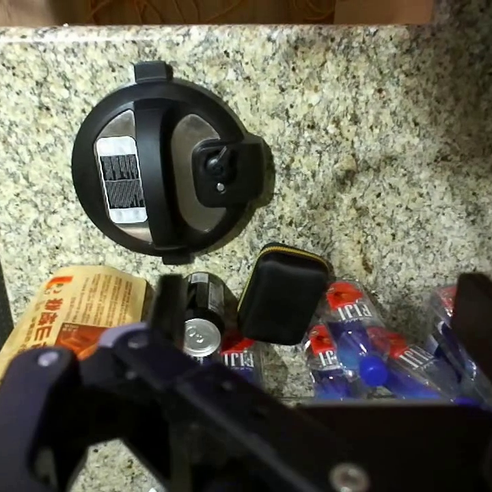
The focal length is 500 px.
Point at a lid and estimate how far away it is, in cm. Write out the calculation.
Pixel: (169, 162)
Edge pixels: (98, 103), (229, 232)
Size in pixels = sqrt((229 - 98)^2 + (232 - 103)^2) = 184 px
Actual size: about 21.8 cm
Distance from the camera = focal length * actual size / size in pixels = 500 * 21.8 / 184 = 59.2 cm
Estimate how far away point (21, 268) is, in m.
0.697
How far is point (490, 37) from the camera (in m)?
0.586
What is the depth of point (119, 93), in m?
0.571
